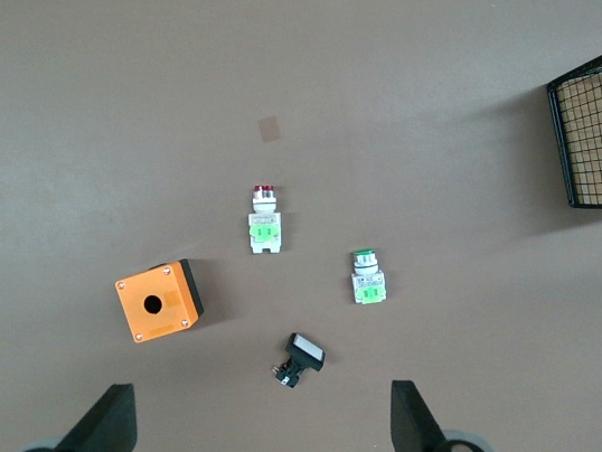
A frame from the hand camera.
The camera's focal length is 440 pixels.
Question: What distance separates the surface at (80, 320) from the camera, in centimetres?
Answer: It's 56.4cm away.

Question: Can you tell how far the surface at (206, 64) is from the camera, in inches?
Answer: 21.2in, roughly.

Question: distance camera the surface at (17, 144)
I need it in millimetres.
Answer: Roughly 551mm from the viewpoint.

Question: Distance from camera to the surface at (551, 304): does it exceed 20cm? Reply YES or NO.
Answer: YES

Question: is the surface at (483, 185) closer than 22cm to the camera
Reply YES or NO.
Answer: NO

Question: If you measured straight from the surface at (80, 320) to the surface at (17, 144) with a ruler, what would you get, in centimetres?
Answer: Estimated: 24.3cm.

